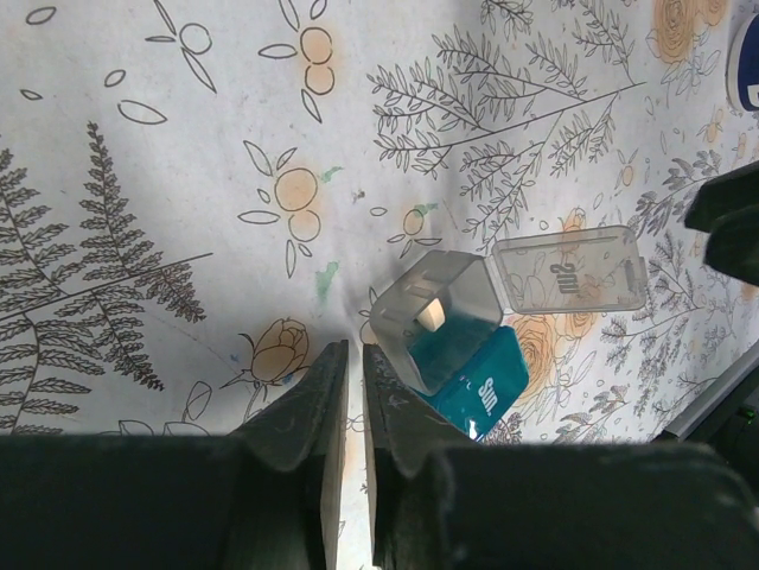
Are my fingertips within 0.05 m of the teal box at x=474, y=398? Yep.
